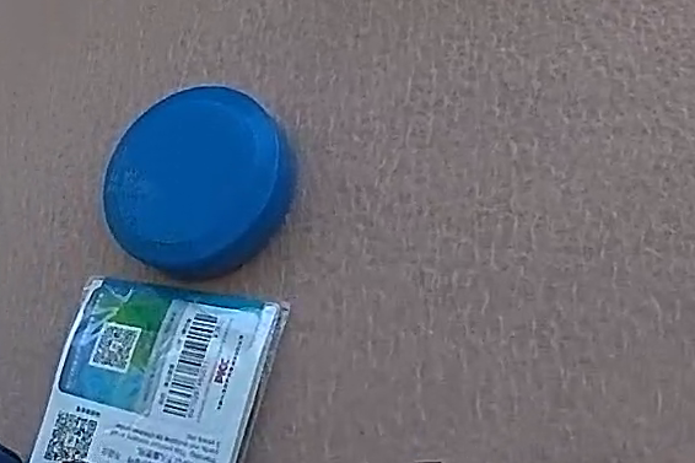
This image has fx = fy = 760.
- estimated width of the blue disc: 0.049 meters
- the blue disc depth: 0.183 meters
